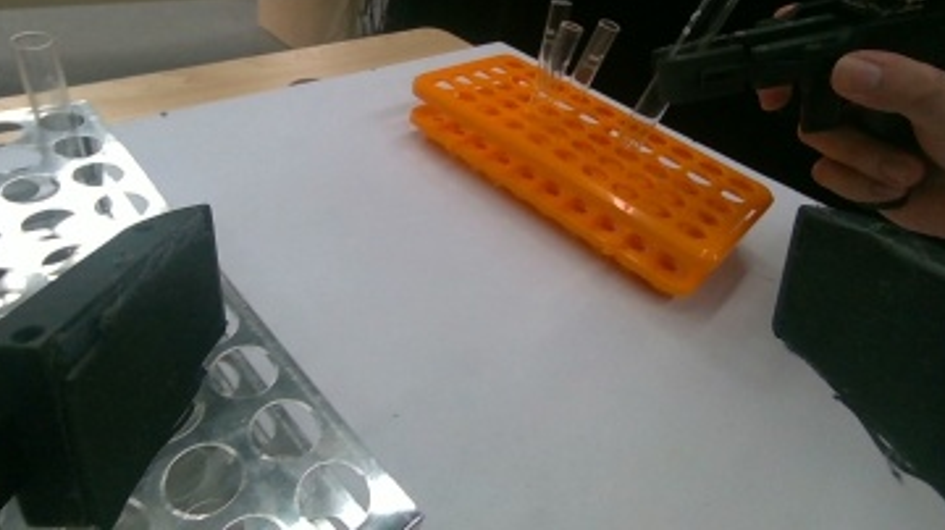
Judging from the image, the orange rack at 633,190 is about 242 mm long.
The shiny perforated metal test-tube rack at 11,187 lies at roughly 211 mm from the camera.
